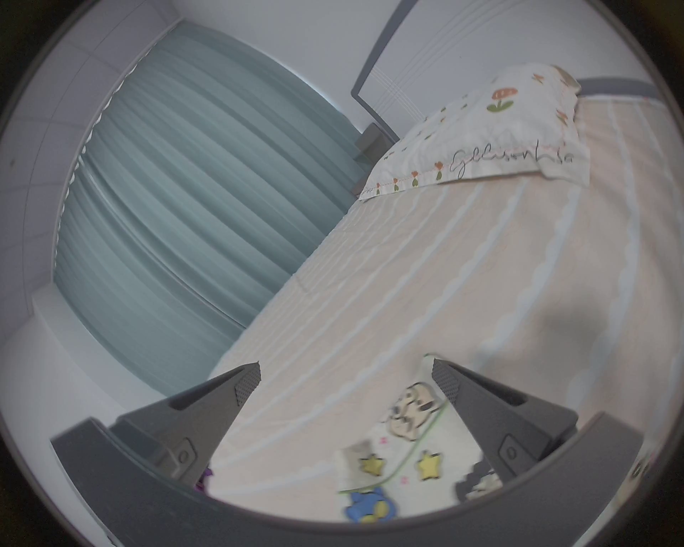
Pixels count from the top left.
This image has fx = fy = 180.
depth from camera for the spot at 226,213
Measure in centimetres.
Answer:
108.3 centimetres
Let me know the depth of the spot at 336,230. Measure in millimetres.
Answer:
844 millimetres
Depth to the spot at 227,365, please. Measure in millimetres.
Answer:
843 millimetres
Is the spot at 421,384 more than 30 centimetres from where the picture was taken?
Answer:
no
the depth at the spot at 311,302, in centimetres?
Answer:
49.6 centimetres
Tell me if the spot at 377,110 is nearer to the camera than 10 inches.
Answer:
no
